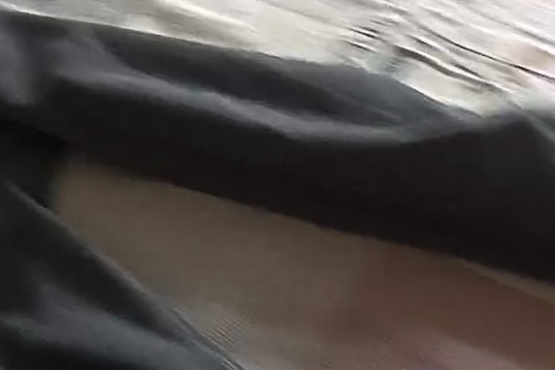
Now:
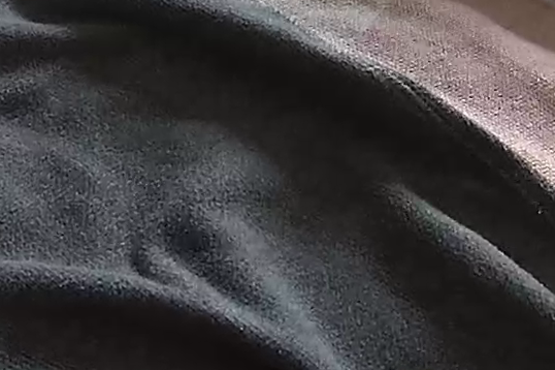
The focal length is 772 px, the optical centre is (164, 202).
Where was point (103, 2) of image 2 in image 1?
[71, 349]
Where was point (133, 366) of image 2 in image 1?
out of view
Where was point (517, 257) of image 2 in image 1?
out of view
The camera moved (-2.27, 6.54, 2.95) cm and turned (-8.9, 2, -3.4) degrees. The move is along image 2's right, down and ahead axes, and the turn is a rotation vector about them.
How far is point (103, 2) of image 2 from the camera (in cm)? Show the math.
In image 1: (71, 349)
Lens distortion: small
With the camera's turn undone = (71, 349) rotated by (8.9, -2, 3.4) degrees = (40, 221)
Disparity in y = 221 - 2 = 219 px
Pixels from centre = 221 - 202 = 19 px
Depth = (focal length · move down - pixels from centre · move ahead) / disparity = (772 · 6.54 - 19 · 2.95) / 219 = (5048.88 - 56.05) / 219 = 4992.83 / 219 = 22.8 cm
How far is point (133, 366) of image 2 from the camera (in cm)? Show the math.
In image 1: out of view, so can't triangulate
Depth ≈ 15.8 cm
